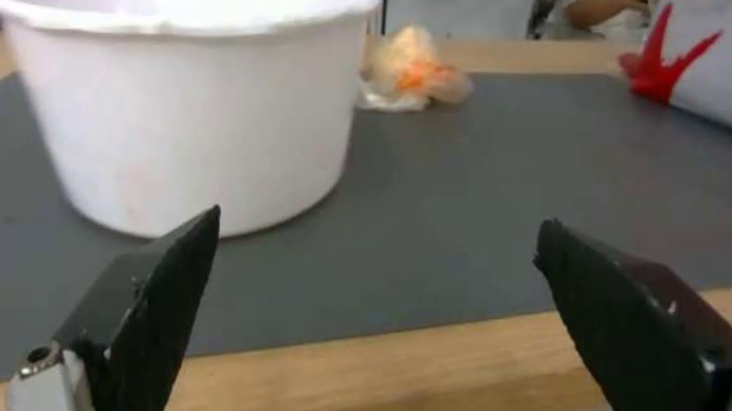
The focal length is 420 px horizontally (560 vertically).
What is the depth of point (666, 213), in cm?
30.3
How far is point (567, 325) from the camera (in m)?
0.12
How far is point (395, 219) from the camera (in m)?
0.27
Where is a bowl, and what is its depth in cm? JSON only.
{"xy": [183, 93], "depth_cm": 20.3}
